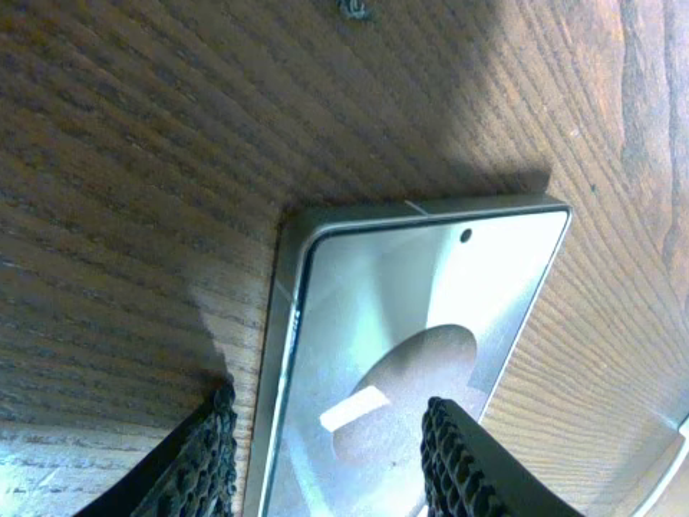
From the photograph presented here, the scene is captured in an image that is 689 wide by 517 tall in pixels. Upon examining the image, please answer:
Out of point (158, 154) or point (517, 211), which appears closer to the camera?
point (158, 154)

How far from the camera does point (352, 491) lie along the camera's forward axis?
12.7 cm

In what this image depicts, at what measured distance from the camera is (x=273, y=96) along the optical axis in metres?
0.071

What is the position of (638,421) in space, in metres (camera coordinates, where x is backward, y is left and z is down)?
(-0.356, -0.225, 0.125)

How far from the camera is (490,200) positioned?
0.109 meters

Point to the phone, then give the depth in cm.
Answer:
[412, 309], 10.0 cm

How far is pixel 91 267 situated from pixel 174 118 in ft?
0.082

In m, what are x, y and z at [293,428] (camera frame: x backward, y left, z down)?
(-0.098, 0.011, 0.036)

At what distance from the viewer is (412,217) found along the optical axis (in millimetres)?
88

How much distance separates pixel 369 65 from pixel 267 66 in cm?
1.9

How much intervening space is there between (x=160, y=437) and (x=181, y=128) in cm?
6.1

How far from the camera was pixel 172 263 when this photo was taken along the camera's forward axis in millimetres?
75

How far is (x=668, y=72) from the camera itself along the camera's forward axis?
134mm

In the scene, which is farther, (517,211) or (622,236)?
(622,236)

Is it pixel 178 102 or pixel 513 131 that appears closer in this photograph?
pixel 178 102

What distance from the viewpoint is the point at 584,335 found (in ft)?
0.652

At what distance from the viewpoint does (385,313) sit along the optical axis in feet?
0.315
